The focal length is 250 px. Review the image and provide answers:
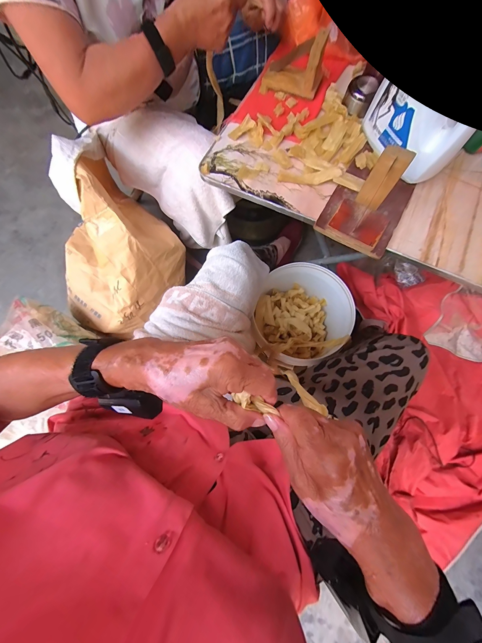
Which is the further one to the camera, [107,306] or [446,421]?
[446,421]

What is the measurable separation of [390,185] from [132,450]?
48.6cm

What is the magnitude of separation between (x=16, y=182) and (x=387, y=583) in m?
1.582

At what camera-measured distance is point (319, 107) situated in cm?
50.3

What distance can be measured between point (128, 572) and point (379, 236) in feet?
1.589

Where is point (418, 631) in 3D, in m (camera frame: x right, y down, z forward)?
(0.116, 0.202, 0.163)

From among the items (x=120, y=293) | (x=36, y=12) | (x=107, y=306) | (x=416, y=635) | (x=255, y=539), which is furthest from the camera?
(x=107, y=306)

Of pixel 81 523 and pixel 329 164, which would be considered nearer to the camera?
pixel 81 523

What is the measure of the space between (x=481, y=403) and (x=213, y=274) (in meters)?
0.948

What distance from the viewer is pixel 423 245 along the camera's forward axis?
414 mm

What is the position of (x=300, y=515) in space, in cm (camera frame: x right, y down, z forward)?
(7.4, 23.9, 30.8)

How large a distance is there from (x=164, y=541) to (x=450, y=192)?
640mm

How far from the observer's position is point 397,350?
0.403 metres

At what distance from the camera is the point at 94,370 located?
0.222 meters

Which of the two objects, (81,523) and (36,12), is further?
(36,12)

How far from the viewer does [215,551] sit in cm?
20.8

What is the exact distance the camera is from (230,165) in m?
0.470

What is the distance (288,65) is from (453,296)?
76.9 cm

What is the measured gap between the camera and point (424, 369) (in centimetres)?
39.8

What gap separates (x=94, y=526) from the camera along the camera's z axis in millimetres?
193

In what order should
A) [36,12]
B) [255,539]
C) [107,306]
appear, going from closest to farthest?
[255,539] < [36,12] < [107,306]

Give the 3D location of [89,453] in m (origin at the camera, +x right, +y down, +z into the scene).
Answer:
(-0.141, 0.123, 0.233)

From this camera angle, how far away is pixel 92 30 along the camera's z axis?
0.427 metres
